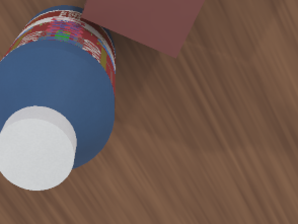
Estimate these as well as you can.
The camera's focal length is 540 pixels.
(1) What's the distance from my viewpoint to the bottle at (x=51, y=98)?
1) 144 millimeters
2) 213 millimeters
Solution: 2
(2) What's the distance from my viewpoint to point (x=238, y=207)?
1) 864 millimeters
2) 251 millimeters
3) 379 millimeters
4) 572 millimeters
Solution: 3
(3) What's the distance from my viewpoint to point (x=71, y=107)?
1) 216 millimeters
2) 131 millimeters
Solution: 1
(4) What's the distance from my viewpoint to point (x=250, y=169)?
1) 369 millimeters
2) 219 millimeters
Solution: 1
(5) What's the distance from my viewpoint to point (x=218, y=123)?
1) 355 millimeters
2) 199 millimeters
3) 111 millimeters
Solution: 1
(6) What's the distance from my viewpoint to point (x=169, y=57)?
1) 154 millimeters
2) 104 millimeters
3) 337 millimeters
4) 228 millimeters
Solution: 3
